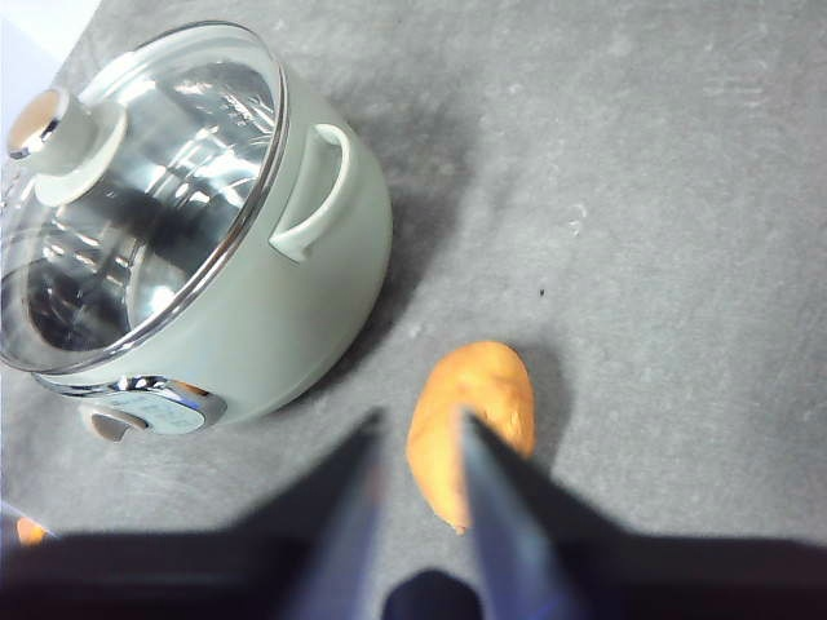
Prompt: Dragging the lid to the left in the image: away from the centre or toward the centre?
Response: away from the centre

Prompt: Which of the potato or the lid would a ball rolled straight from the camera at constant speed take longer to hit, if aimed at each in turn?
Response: the lid

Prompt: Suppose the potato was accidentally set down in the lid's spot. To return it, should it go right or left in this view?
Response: right

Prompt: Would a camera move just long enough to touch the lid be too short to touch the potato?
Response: no

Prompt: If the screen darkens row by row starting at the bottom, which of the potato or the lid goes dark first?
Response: the potato

